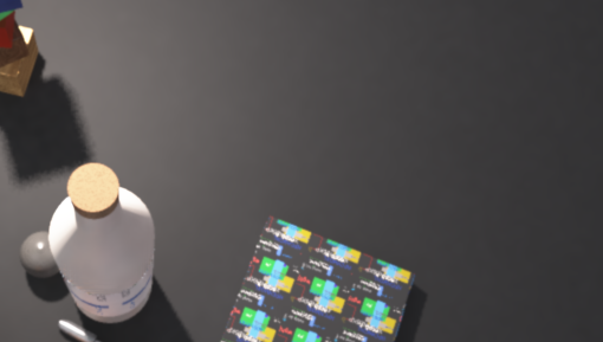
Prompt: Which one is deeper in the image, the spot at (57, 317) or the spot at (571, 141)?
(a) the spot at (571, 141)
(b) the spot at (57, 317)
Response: a

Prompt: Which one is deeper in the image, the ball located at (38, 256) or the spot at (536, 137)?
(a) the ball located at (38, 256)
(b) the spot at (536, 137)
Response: b

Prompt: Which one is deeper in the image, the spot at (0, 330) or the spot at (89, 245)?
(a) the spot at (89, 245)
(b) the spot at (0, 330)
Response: b

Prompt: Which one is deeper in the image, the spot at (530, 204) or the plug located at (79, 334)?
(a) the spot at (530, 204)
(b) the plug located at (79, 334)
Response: a

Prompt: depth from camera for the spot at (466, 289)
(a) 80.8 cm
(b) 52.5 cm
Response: a

